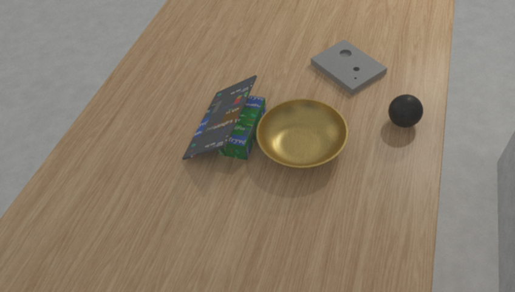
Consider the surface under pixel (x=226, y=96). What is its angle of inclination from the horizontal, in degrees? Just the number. 35
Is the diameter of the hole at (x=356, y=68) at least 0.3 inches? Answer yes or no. yes
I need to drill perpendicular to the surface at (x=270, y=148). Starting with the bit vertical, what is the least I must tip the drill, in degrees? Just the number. 39
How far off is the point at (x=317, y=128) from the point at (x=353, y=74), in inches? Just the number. 5.7
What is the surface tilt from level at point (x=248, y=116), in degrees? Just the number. 0
